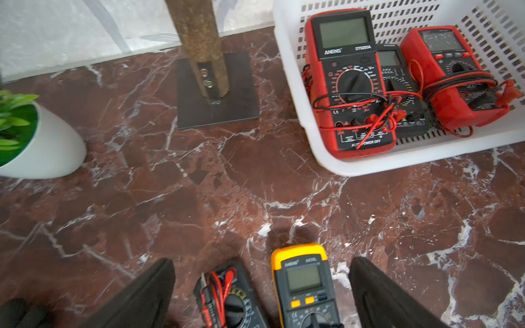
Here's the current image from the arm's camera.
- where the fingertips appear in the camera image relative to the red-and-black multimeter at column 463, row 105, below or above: below
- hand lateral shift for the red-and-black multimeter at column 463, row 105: 28.0 centimeters to the right
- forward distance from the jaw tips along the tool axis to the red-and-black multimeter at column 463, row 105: 19.7 centimeters
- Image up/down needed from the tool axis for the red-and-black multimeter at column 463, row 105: up
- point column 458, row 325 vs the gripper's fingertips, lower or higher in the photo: lower
